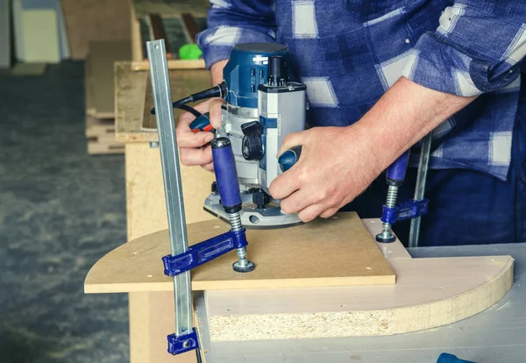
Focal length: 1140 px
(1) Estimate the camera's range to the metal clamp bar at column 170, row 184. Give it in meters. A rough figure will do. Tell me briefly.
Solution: The metal clamp bar at column 170, row 184 lies at roughly 1.5 m from the camera.
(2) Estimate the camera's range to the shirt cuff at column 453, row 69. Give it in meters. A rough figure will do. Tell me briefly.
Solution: The shirt cuff at column 453, row 69 lies at roughly 1.6 m from the camera.
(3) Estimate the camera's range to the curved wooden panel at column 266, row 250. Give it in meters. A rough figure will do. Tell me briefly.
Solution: The curved wooden panel at column 266, row 250 lies at roughly 1.7 m from the camera.
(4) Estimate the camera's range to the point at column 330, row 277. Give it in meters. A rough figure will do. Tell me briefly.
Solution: The point at column 330, row 277 lies at roughly 1.6 m from the camera.
